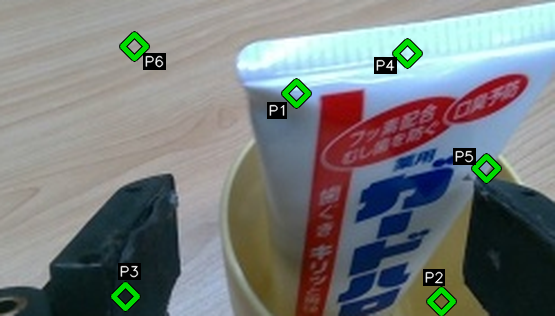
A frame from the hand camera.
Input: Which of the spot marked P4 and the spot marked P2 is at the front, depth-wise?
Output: The spot marked P4
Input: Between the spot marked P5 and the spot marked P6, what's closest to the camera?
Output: The spot marked P5
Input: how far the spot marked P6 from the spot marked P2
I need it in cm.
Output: ~23.6cm
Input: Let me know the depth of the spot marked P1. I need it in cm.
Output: ~7.7cm
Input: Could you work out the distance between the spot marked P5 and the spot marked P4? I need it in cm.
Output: ~2.5cm
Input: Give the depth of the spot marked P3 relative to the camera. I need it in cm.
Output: ~7.2cm
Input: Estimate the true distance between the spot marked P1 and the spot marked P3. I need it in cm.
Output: ~4.0cm
